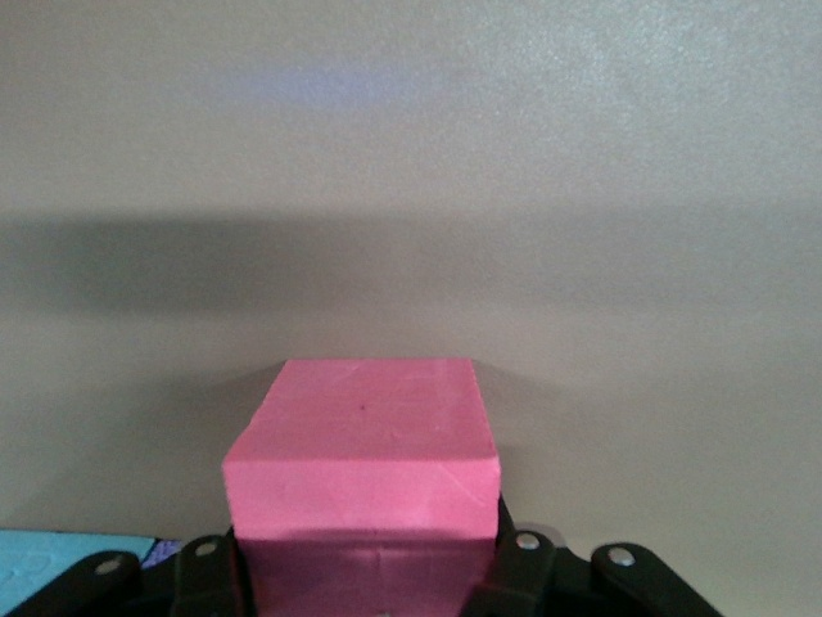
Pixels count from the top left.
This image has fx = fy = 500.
[INFO] estimated width of the red-pink block: 5.8 centimetres
